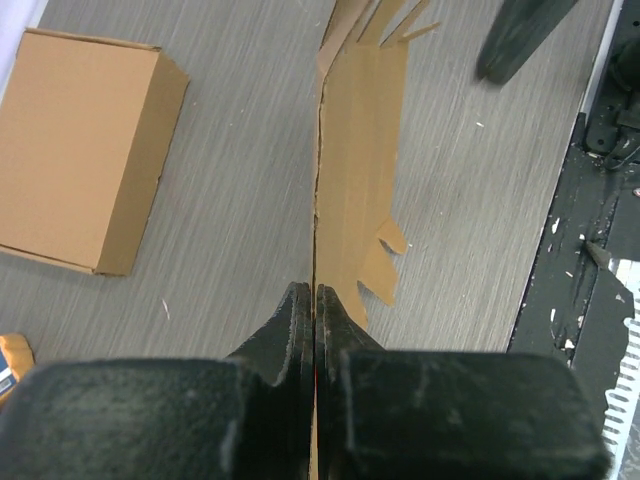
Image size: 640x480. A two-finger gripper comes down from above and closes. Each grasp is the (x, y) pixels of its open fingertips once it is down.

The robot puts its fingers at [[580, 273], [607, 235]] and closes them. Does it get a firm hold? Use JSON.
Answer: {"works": true}

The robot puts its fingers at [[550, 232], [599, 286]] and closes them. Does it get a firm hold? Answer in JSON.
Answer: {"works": false, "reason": "misses"}

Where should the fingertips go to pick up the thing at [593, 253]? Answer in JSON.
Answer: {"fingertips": [[582, 264], [608, 244]]}

